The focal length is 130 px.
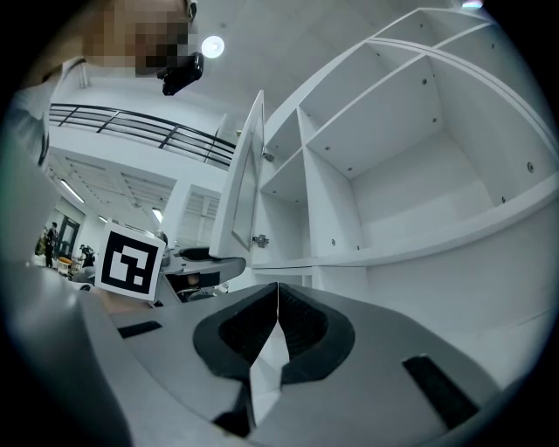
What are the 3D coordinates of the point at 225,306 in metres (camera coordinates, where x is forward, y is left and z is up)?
(0.066, 0.032, -0.051)

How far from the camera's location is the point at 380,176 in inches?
14.02

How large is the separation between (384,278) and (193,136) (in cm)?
312.5

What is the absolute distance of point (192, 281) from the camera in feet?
0.445

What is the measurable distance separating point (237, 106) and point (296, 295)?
380.5 cm

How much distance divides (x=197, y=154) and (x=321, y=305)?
2733mm

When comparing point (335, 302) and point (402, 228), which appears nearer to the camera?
point (335, 302)

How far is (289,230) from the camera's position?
1.893 ft

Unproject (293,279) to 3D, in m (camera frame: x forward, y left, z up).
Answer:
(0.490, -0.056, -0.231)

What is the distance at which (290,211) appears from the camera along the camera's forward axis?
2.020 ft

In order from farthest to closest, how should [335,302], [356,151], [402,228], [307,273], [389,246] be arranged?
[356,151], [402,228], [307,273], [389,246], [335,302]

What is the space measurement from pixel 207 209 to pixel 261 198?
7.691 ft

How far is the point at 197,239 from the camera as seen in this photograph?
3788mm

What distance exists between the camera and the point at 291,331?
0.085 meters

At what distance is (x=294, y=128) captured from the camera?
567mm

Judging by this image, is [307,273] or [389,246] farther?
[307,273]

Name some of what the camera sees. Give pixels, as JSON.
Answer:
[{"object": "door", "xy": [245, 175]}]

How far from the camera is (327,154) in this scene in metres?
0.357
